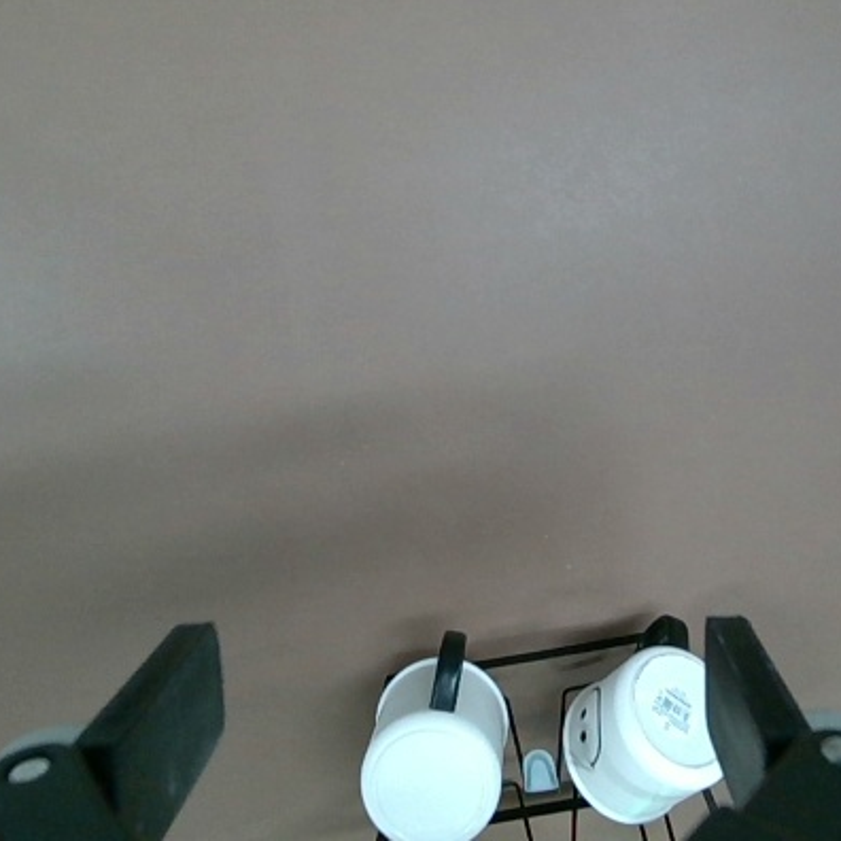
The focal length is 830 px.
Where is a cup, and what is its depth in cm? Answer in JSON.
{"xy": [436, 750], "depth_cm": 50.9}
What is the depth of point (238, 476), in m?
0.63
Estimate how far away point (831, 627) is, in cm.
65.3
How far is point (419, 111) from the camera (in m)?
0.61
